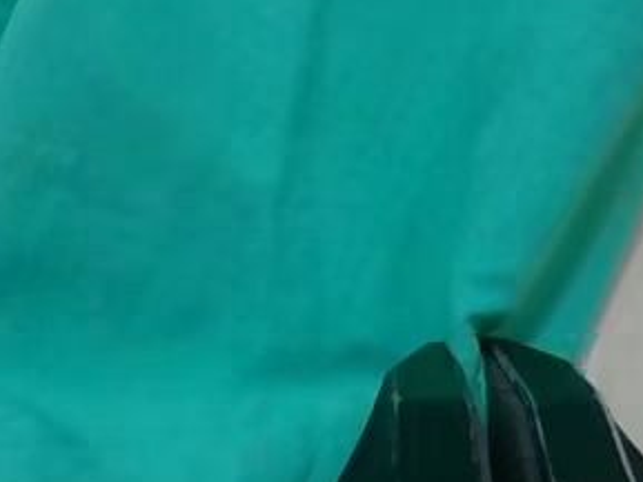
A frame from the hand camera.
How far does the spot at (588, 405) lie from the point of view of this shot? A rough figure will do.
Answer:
74 millimetres
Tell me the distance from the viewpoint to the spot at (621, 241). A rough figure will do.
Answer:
101 millimetres
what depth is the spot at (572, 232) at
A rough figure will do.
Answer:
99 millimetres
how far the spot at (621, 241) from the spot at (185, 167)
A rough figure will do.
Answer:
52 millimetres
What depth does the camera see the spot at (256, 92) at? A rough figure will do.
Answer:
106 millimetres
